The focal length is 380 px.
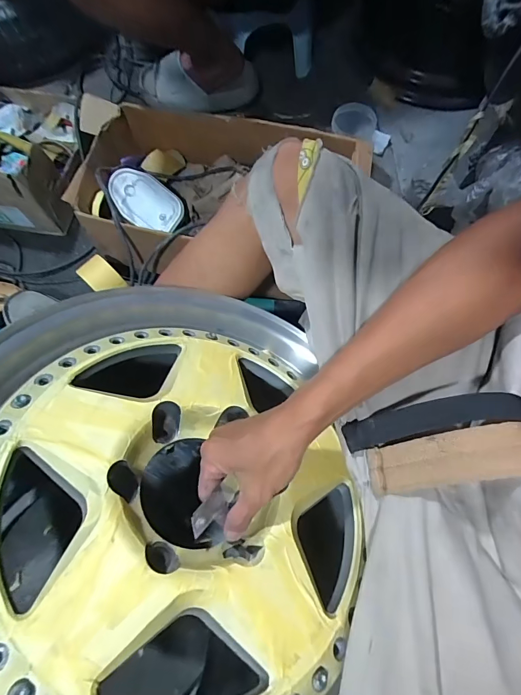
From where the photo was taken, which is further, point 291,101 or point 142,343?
point 291,101

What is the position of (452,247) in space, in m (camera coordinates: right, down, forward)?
(0.153, -0.080, 0.307)

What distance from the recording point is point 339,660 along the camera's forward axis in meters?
0.322

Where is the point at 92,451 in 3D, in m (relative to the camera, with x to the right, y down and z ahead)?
(-0.147, 0.091, 0.337)

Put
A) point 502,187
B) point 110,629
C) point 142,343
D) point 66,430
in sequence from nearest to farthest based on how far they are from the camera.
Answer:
1. point 110,629
2. point 66,430
3. point 142,343
4. point 502,187

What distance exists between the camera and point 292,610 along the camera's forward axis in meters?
0.324

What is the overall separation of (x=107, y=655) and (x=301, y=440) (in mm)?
201

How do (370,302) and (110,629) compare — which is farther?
(370,302)

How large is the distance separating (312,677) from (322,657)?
0.015 metres

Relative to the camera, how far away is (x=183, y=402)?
0.401m

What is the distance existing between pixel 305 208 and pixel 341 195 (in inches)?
1.64

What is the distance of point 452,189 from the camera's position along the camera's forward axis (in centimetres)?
70.6

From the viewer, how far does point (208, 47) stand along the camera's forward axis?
0.689 metres

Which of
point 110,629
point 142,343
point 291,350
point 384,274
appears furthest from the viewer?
point 291,350

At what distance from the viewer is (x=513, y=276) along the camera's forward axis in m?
0.286

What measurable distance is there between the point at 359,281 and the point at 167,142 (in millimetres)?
590

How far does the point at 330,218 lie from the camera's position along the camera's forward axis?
386mm

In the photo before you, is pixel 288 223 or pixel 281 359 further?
pixel 281 359

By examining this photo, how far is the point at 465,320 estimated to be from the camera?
302 millimetres

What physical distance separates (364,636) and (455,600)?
0.224ft

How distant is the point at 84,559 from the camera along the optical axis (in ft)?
0.948

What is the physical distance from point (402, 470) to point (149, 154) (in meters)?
0.749

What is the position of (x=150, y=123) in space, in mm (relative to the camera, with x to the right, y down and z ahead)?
(-207, -423, 725)
